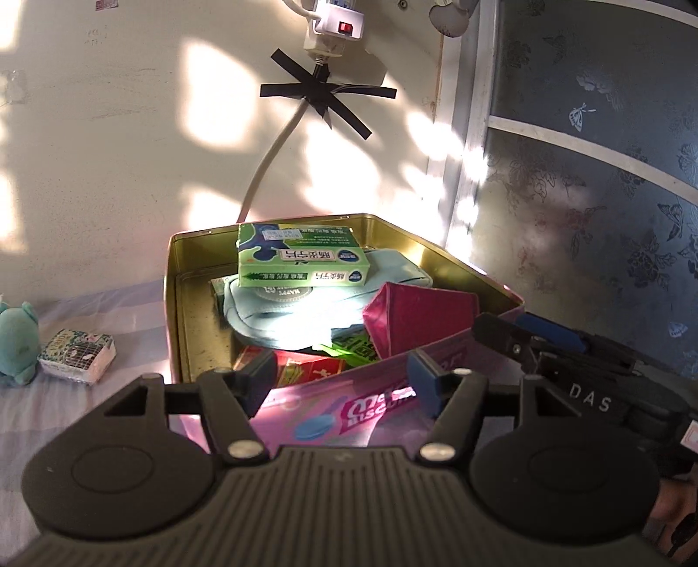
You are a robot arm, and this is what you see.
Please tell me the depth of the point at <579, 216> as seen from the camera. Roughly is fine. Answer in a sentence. From the lens, the point at <579, 216> is about 42 cm away.
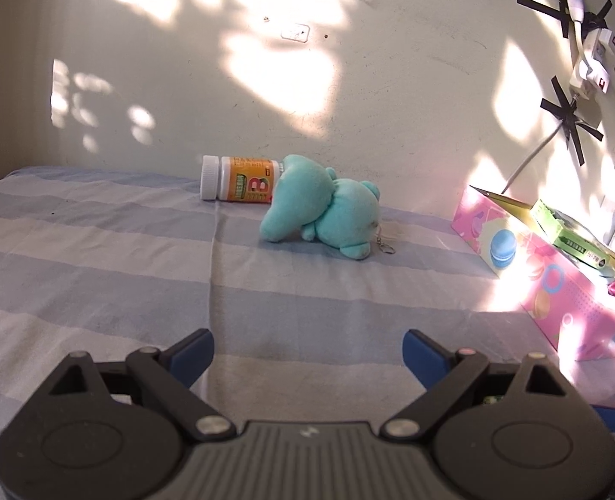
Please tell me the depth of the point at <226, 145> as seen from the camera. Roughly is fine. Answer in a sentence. From the lens, the point at <226, 145> is about 41 cm away.
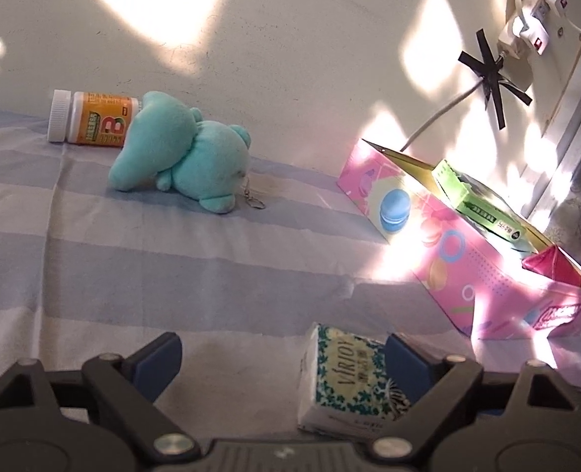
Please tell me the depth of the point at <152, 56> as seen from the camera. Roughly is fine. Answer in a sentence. From the lens, the point at <152, 56> is about 37 cm away.
